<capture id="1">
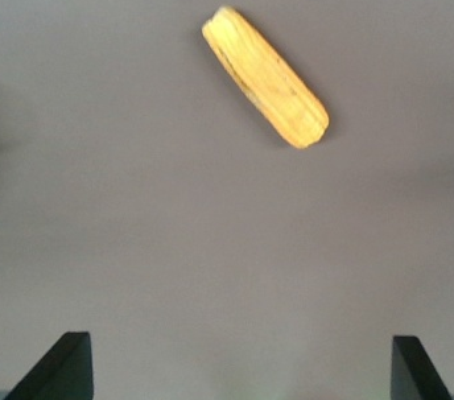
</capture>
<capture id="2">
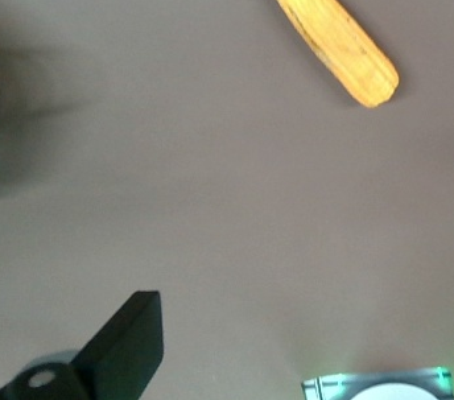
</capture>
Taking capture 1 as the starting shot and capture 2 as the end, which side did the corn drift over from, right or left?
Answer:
left
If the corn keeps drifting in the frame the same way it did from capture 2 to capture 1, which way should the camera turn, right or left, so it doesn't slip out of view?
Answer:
left
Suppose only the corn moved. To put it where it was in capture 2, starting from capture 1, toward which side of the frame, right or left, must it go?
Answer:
right
